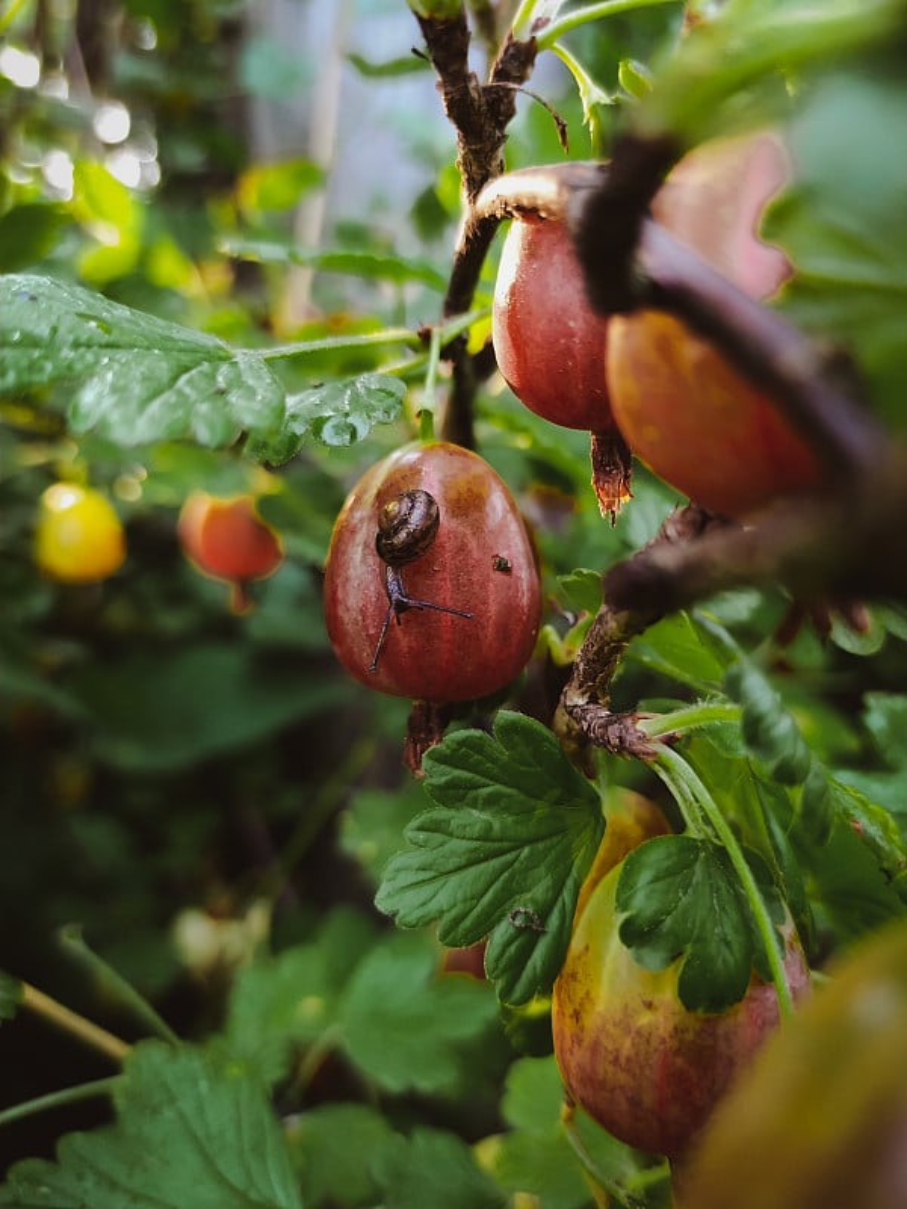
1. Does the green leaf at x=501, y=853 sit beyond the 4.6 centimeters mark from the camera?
yes
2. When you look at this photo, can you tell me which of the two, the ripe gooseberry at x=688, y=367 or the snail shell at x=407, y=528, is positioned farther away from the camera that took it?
the snail shell
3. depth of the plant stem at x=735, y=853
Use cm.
10.2 centimeters
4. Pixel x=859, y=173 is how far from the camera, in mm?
67 millimeters
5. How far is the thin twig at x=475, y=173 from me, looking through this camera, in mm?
116 millimeters
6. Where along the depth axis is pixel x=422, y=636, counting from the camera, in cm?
11.1 centimeters
